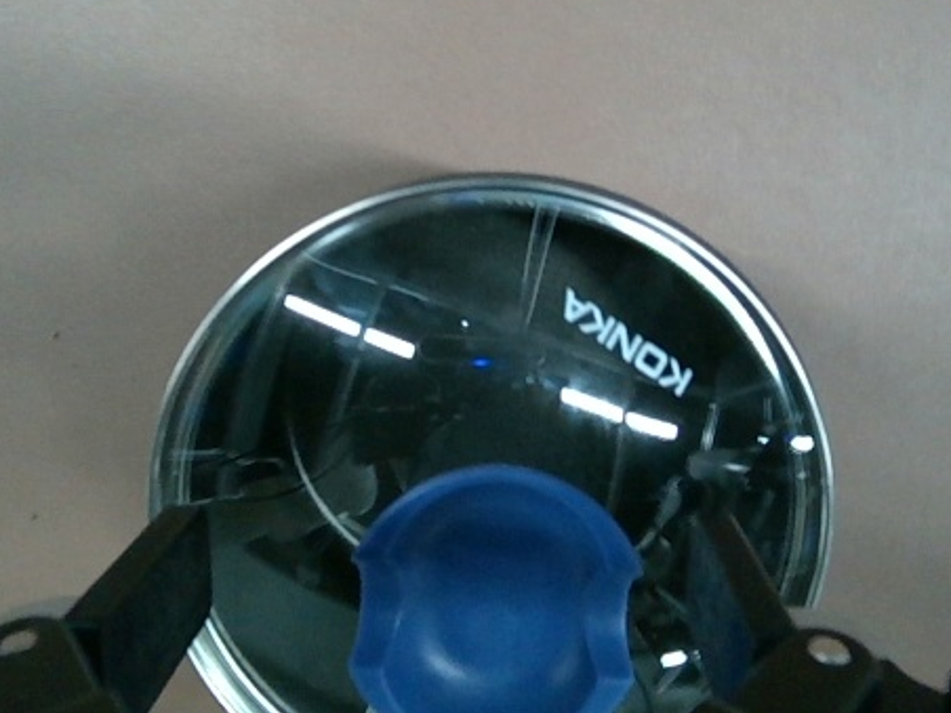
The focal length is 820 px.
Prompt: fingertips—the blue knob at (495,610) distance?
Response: 13 millimeters

